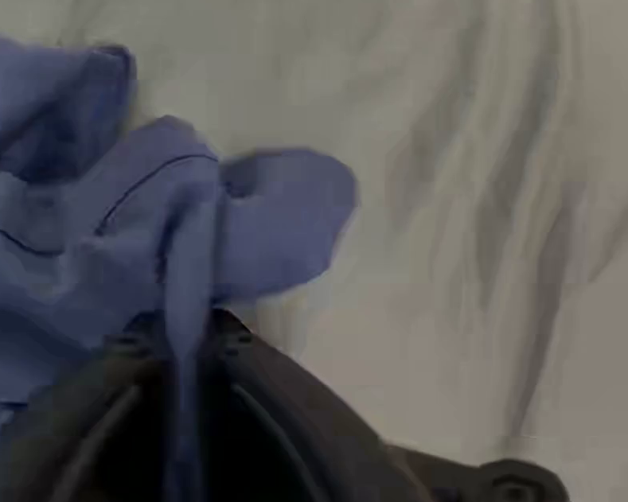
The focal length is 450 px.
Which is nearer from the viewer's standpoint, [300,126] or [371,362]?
[371,362]

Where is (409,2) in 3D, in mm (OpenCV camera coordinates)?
(65, -141, 241)

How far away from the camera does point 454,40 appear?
0.234 meters

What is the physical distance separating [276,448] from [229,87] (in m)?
0.183

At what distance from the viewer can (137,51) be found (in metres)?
0.214

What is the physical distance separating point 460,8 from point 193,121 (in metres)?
0.177

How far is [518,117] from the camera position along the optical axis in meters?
0.220

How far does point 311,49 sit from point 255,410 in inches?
7.73

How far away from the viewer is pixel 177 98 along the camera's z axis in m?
0.206

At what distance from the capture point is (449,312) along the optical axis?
185mm

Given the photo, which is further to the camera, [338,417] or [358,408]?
[358,408]

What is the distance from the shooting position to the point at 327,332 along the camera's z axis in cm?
17.9

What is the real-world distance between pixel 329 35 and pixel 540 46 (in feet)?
0.437

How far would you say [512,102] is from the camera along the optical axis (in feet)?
0.731

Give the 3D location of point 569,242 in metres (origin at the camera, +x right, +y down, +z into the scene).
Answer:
(0.121, 0.003, 0.199)

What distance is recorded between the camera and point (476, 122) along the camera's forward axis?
0.216m

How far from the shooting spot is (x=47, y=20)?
0.218 metres

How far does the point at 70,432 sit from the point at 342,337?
12.4cm

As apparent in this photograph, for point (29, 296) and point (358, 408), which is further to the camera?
point (358, 408)

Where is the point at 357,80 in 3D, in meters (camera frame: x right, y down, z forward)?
(0.025, -0.083, 0.218)

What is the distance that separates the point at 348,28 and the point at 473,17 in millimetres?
81

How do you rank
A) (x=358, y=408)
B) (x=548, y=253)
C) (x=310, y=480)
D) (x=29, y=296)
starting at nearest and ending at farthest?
(x=310, y=480) → (x=29, y=296) → (x=358, y=408) → (x=548, y=253)

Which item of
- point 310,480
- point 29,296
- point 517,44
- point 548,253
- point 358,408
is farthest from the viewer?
point 517,44
